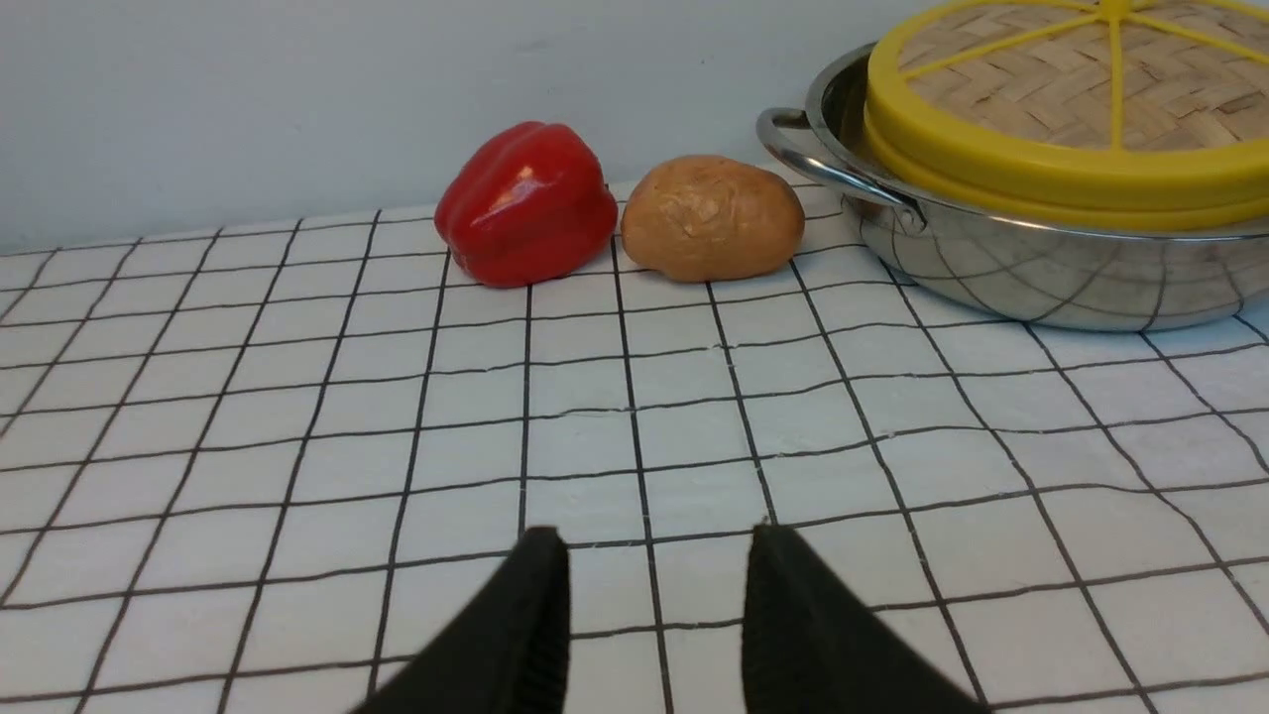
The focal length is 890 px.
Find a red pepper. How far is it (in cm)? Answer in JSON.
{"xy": [526, 209], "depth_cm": 45.1}
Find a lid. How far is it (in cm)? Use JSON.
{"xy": [1068, 110], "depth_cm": 39.0}
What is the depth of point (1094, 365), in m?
0.40
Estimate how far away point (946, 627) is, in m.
0.29
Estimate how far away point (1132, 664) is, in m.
0.28
